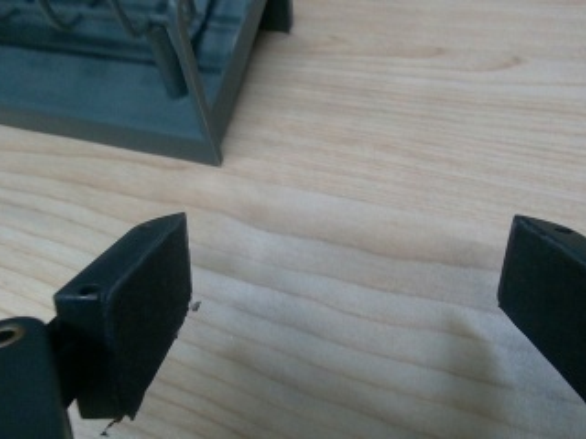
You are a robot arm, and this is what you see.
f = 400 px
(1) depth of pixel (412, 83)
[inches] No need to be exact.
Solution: 7 in
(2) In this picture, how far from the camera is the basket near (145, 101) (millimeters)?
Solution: 150 mm
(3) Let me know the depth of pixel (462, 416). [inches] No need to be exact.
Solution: 4 in
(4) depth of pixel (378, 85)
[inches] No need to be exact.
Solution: 7 in
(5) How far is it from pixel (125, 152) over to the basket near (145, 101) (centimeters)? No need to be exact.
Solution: 2 cm
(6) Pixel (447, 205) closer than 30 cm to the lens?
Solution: yes
